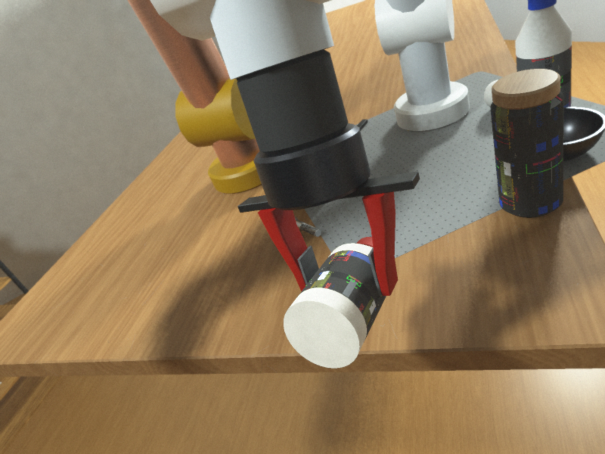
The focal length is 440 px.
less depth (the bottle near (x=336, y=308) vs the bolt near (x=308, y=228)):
bottle
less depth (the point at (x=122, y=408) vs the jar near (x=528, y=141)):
jar near (x=528, y=141)
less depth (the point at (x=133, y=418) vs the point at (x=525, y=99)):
point at (x=525, y=99)
